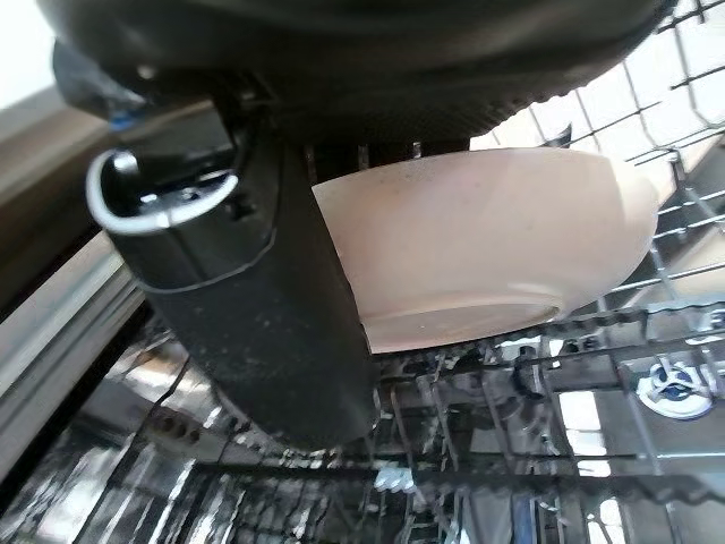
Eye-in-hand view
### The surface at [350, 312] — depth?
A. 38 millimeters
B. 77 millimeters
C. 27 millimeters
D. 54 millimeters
B

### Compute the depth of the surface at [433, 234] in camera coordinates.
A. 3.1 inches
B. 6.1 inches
A

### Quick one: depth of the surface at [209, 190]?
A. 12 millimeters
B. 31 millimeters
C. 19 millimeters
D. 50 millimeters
D

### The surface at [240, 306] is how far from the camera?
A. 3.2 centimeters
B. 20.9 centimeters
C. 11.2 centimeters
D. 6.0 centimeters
D

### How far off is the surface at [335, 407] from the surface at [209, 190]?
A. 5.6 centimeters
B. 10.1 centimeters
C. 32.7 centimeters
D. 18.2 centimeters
A

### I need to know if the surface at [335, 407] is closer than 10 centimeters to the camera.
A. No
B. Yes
B

